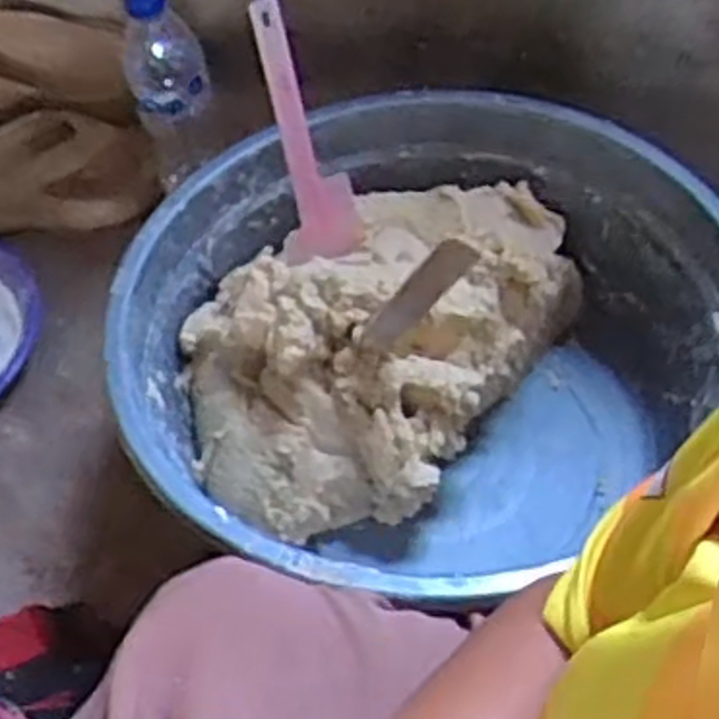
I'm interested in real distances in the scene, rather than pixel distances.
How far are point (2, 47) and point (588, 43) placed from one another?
0.539m

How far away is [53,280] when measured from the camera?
95.4cm

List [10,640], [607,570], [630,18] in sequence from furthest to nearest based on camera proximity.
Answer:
1. [630,18]
2. [10,640]
3. [607,570]

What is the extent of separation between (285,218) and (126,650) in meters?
0.404

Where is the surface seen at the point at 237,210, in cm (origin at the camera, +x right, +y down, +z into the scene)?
(-9.0, -10.9, 81.2)

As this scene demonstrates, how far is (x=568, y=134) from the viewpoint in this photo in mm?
796

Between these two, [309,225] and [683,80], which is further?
[683,80]

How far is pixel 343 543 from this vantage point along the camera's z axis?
2.590 feet

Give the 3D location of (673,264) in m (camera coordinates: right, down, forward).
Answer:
(0.216, -0.065, 0.767)

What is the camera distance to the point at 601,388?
2.745ft

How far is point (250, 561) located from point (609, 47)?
611 millimetres

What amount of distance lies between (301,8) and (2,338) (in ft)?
1.309

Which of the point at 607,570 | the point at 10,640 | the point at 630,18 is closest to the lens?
the point at 607,570

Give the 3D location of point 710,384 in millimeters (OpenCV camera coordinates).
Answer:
(226, 16, 716)

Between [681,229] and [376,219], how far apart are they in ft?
0.693

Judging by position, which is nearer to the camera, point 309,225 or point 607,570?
point 607,570

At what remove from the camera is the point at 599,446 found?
80.8cm

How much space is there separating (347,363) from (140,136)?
357 millimetres

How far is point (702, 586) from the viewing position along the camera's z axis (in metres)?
0.301

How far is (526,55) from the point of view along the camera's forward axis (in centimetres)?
100.6

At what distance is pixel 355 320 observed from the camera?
740 mm

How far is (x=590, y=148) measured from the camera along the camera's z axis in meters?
0.793
